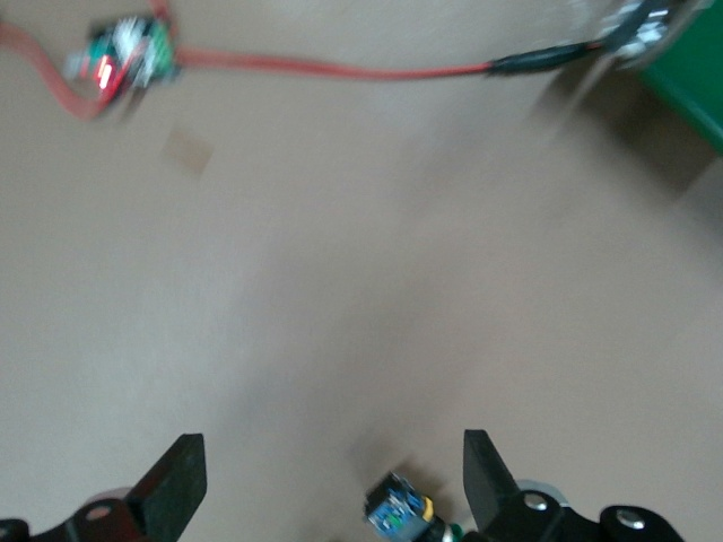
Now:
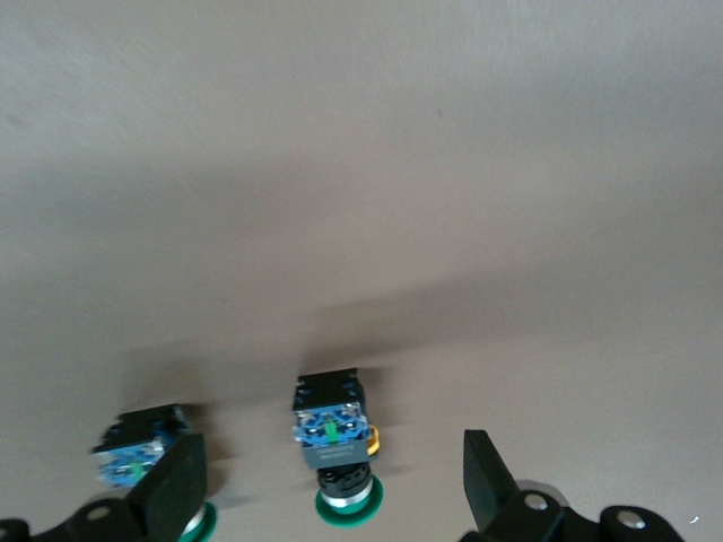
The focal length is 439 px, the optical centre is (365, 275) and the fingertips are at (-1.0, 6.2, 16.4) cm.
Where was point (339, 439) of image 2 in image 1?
[402, 523]
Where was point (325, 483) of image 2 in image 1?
out of view
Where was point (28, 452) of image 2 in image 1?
out of view
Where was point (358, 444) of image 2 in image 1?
[414, 519]
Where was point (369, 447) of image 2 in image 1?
[423, 515]
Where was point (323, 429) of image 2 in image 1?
[390, 522]
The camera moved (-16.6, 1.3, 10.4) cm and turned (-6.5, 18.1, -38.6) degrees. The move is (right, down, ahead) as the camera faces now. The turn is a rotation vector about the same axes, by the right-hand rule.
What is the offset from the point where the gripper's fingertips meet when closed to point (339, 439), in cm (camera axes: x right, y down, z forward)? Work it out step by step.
Same point in image 1: (402, 523)
Lens distortion: small
With the camera's turn undone = (402, 523) rotated by (6.5, -18.1, 38.6) degrees = (120, 403)
Shift in x = 120 - 339 = -219 px
Pixels from centre = 120 - 365 = -245 px
Depth = (focal length * move right - pixels from centre * move ahead) / shift = (439 * (-16.6) - (-245) * 10.4) / (-219) = (-7287.4 - (-2548)) / (-219) = -4739.4 / (-219) = 21.6 cm
Right of the camera = (x - centre x) * depth / focal length = (339 - 365) * 21.6 / 439 = -1.3 cm
Down from the camera = (y - centre y) * depth / focal length = (439 - 275) * 21.6 / 439 = 8.1 cm
From the fingertips = (right, down, depth) - fingertips = (-1.3, 8.1, 21.6) - (-1.0, 6.2, 16.4) = (-0.3, 1.9, 5.2) cm
Between the fingers? no
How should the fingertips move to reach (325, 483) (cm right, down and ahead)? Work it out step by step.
Same point in image 1: out of view, so can't triangulate
Estimated depth ~ 22.9 cm
Right of the camera = (x - centre x) * depth / focal length = (325 - 365) * 22.9 / 439 = -2.1 cm
Down from the camera = (y - centre y) * depth / focal length = (483 - 275) * 22.9 / 439 = 10.9 cm
From the fingertips = (right, down, depth) - fingertips = (-2.1, 10.9, 22.9) - (-1.0, 6.2, 16.4) = (-1.1, 4.7, 6.5) cm
Between the fingers? no
